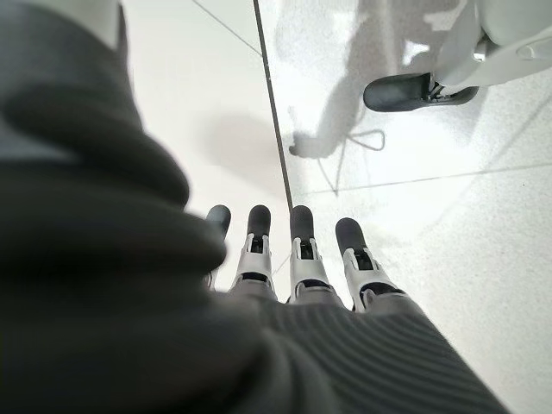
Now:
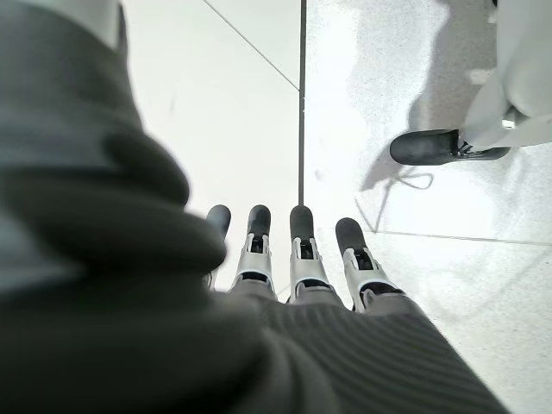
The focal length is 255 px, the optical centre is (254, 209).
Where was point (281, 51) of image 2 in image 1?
[237, 15]
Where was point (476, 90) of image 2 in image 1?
[437, 27]
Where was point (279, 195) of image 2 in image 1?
[264, 169]
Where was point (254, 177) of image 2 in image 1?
[237, 155]
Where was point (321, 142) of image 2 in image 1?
[293, 108]
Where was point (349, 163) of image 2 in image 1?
[325, 124]
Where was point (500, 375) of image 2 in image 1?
[496, 296]
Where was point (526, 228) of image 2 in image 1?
[501, 156]
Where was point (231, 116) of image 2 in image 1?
[201, 93]
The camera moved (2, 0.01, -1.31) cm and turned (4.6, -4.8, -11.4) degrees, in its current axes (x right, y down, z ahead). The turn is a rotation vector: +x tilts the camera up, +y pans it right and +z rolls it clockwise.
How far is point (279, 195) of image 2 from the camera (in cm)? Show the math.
Same point in image 1: (264, 169)
Lens distortion: small
Corrected for the turn = (264, 169) rotated by (-4.6, 4.8, 11.4) degrees = (291, 194)
Disparity in x = 291 - 279 = 12 px
Pixels from centre = 291 - 254 = 37 px
Depth = (focal length × move right - pixels from centre × move ahead) / disparity = (255 × 2 - 37 × (-1.31)) / 12 = (510 - (-48.47)) / 12 = 558.47 / 12 = 46.5 cm
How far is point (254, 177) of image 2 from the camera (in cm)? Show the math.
Same point in image 1: (237, 155)
Lens distortion: small
Corrected for the turn = (237, 155) rotated by (-4.6, 4.8, 11.4) degrees = (267, 176)
Disparity in x = 267 - 254 = 13 px
Pixels from centre = 267 - 254 = 13 px
Depth = (focal length × move right - pixels from centre × move ahead) / disparity = (255 × 2 - 13 × (-1.31)) / 13 = (510 - (-17.03)) / 13 = 527.03 / 13 = 40.5 cm
